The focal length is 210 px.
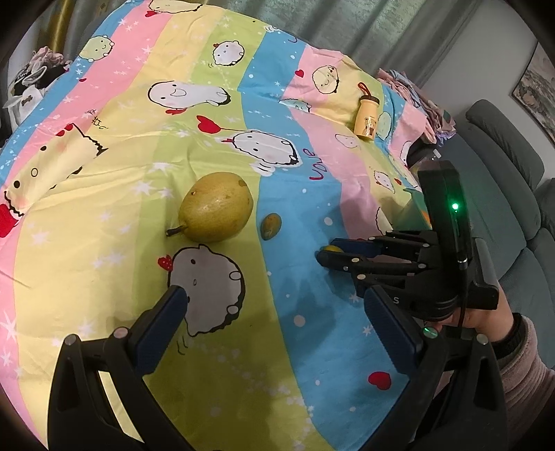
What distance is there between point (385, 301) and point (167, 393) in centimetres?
13.3

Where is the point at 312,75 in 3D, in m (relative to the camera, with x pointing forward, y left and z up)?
(0.464, -0.092, 0.410)

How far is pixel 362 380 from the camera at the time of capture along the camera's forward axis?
148mm

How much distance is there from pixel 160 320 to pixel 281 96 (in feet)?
1.87

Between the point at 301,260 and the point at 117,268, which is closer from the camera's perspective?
the point at 117,268

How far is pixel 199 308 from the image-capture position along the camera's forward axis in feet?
0.45

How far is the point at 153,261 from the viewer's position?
4.81 inches

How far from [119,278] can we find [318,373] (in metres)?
0.17

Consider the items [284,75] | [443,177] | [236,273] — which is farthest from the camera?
[284,75]

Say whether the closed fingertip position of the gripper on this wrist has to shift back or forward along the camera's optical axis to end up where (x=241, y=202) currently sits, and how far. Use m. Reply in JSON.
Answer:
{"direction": "forward", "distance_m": 0.035}

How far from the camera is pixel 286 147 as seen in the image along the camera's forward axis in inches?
12.12

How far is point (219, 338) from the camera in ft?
0.44

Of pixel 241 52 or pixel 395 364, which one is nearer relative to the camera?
pixel 395 364

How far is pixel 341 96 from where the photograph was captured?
1.719 ft

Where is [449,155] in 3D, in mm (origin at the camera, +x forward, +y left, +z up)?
(668, -750, 312)

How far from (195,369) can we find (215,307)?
52 mm

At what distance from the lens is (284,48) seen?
414 millimetres

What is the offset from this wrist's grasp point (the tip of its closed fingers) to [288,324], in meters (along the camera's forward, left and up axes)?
(0.036, -0.009, -0.048)

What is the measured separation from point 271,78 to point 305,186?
39.1cm

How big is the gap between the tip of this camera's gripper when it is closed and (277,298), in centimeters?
5.6

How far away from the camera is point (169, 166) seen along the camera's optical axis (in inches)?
6.73

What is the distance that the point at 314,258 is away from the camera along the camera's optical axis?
0.728 feet

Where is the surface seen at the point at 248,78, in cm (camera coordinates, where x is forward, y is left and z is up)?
(43.6, 7.6, 37.2)

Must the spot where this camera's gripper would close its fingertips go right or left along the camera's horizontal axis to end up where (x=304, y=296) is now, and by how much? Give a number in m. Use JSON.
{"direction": "right", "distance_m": 0.024}

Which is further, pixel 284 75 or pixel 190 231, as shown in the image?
pixel 284 75

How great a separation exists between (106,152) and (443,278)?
325 millimetres

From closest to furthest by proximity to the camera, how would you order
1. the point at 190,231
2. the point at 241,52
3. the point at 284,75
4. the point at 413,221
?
1. the point at 190,231
2. the point at 413,221
3. the point at 241,52
4. the point at 284,75
